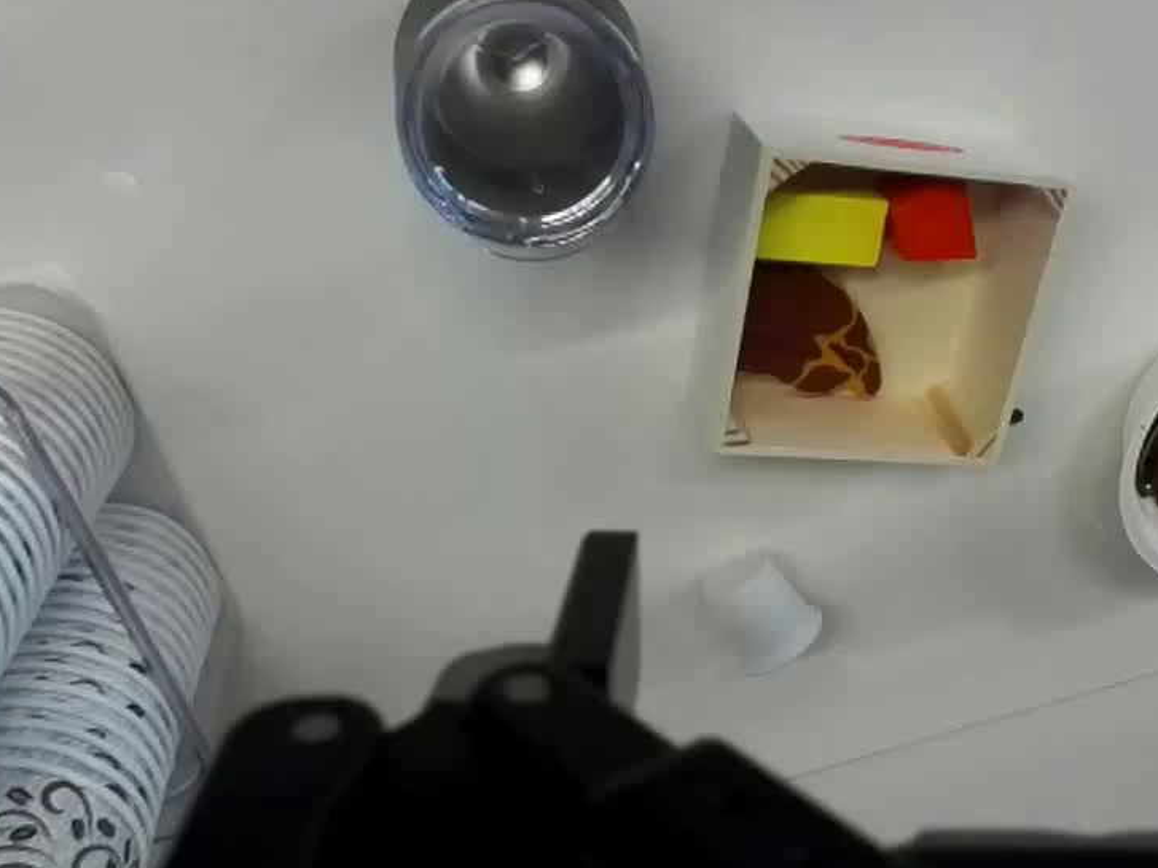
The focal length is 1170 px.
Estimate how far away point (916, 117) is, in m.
0.50
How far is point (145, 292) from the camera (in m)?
0.48
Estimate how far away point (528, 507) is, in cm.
56.1
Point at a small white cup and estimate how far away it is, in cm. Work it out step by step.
Pixel: (760, 610)
Edges: (721, 562), (794, 658)
Apparent size = sqrt((794 - 721)**2 + (658 - 562)**2) = 121 px
True size ~ 6.1 cm
Distance = focal length * true size / apparent size = 1170 * 6.1 / 121 = 59.0 cm
